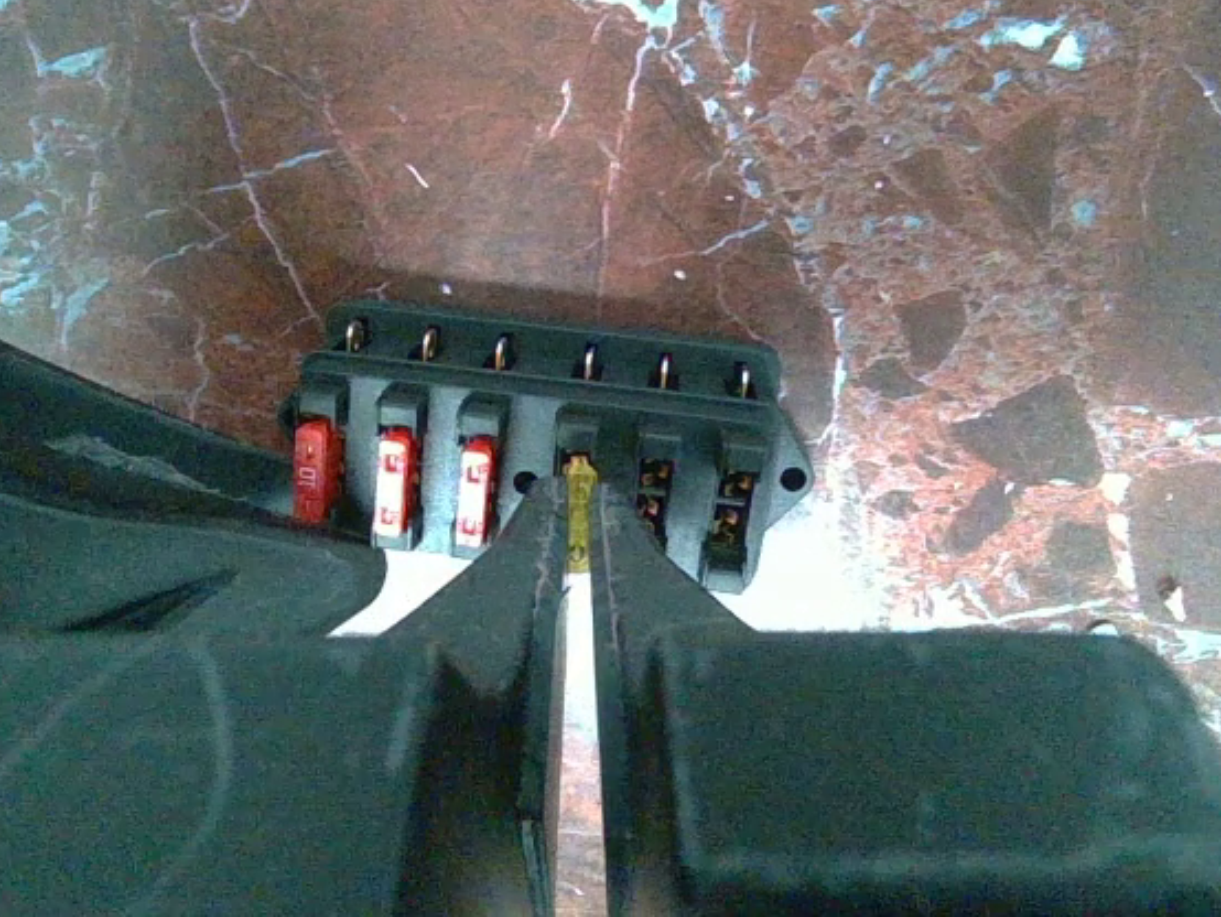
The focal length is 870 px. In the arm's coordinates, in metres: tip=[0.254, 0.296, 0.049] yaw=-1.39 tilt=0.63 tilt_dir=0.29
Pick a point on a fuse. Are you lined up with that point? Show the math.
Fuse: pixel (479, 455)
Going straight down, the gripper lands at: (566, 471)
Gap right in the image ≈ -0.015 m
Gap up in the image ≈ 0.005 m
Image right, in the arm's axes = (cos(yaw), sin(yaw)) = (cos(-1.39), sin(-1.39)) = (0.180, -0.984)
Image up, in the arm's axes = (-sin(yaw), cos(yaw)) = (0.984, 0.180)
Move = gap right × image right + gap up × image up = -0.015 × (0.180, -0.984) + 0.005 × (0.984, 0.180) = (0.002, 0.016) m
Target = tip + move = (0.254, 0.296) + (0.002, 0.016) = (0.256, 0.312) m
Length of the move = √(0.002² + 0.016²) = 0.016 m
Lined up (within 0.02 m)? 0.016 < 0.02, so yes
